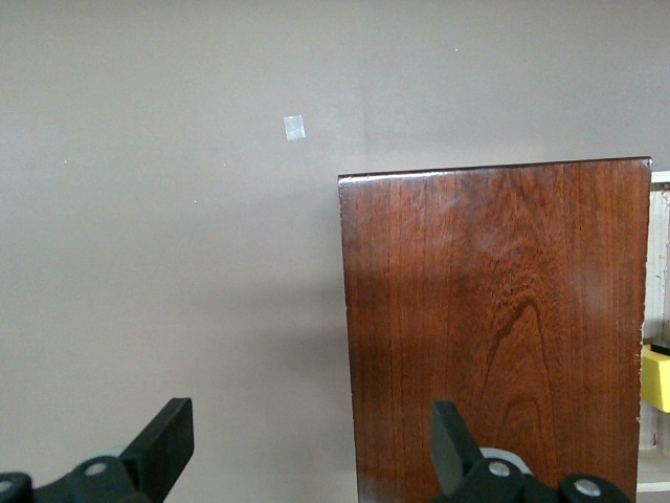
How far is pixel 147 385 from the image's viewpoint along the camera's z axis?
0.590 m

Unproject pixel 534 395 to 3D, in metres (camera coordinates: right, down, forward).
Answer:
(0.175, 0.124, 0.360)

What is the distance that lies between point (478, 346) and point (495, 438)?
0.297 feet

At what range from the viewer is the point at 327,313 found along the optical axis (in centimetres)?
56.7

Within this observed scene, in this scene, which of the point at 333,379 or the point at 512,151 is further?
the point at 333,379

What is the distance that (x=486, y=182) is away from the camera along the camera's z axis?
334mm

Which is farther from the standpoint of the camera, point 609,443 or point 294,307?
point 294,307

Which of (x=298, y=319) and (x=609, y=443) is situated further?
(x=298, y=319)

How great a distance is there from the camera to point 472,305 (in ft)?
1.143

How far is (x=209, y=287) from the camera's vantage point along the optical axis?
566 millimetres

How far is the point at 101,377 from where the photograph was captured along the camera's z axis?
590mm

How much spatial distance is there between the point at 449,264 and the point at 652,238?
0.259 metres

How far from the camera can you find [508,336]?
1.154 ft

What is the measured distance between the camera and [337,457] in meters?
0.601

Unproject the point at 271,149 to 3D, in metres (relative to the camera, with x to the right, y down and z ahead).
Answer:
(-0.088, -0.141, 0.535)

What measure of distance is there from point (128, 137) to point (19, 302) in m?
0.288

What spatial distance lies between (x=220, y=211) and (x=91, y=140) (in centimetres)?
19.5

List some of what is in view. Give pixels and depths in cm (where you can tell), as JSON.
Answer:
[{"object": "box", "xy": [491, 326], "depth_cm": 35.1}, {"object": "block", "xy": [656, 379]}]
